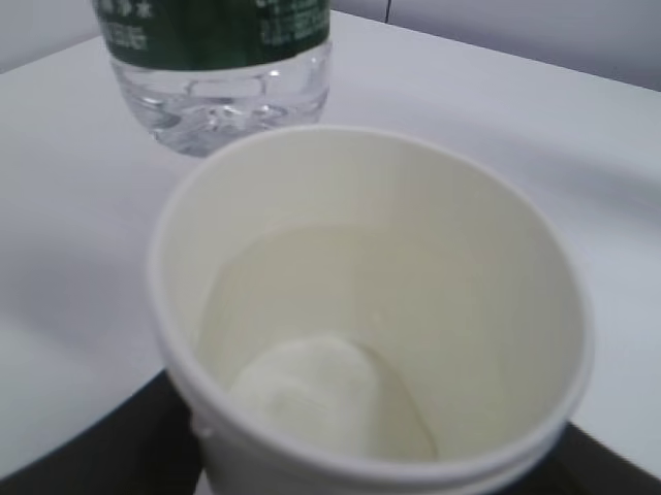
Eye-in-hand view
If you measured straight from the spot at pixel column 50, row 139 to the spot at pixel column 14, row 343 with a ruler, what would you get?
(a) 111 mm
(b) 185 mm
b

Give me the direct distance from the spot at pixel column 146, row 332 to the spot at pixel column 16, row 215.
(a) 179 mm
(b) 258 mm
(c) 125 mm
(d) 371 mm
c

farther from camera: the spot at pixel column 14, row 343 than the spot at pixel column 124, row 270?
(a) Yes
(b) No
b

